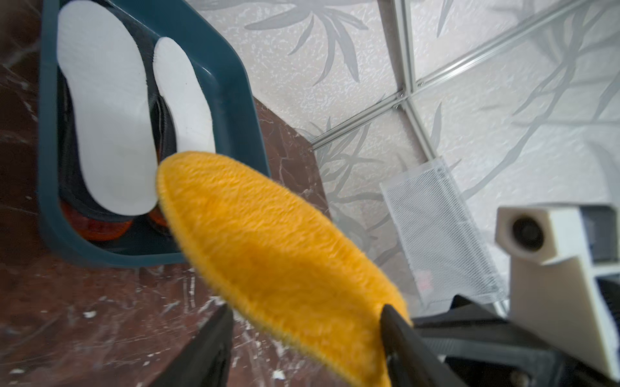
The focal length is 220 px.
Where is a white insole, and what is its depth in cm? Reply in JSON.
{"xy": [100, 61], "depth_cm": 20.9}
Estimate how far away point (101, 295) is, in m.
0.191
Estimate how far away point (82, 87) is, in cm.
18.5
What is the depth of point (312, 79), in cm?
61.6
